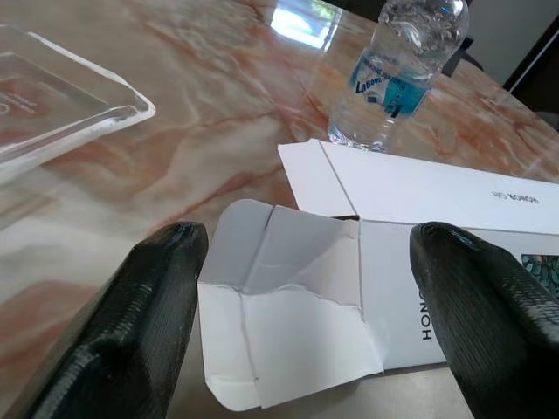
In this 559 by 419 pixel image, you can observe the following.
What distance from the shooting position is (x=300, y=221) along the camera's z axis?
12.5 centimetres

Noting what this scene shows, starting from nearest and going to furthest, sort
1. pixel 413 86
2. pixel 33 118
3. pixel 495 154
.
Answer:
pixel 33 118, pixel 413 86, pixel 495 154

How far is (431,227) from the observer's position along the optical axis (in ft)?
0.312

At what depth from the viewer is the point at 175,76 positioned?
0.889 ft

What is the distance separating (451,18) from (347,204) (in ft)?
0.452

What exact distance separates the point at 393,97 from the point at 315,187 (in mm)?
112

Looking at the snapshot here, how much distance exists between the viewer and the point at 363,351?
128 millimetres

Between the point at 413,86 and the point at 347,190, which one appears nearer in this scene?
the point at 347,190

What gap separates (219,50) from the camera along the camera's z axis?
341mm

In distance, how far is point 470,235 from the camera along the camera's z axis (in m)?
0.085

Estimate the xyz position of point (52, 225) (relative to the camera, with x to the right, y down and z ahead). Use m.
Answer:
(-0.091, 0.006, 0.140)

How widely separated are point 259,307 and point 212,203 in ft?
0.243

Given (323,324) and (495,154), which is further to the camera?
(495,154)

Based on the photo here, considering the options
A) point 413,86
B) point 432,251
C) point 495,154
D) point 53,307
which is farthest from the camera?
point 495,154

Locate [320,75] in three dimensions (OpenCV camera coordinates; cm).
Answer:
(4.2, -14.5, 38.1)

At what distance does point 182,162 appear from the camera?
196 millimetres

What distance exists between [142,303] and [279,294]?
71 millimetres

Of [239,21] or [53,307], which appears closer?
[53,307]

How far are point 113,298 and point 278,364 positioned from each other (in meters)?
0.069

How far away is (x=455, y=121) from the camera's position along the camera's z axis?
1.421 feet

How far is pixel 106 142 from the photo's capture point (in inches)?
7.30

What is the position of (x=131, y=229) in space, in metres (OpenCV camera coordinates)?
(-0.064, 0.008, 0.151)

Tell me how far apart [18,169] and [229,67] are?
0.209m
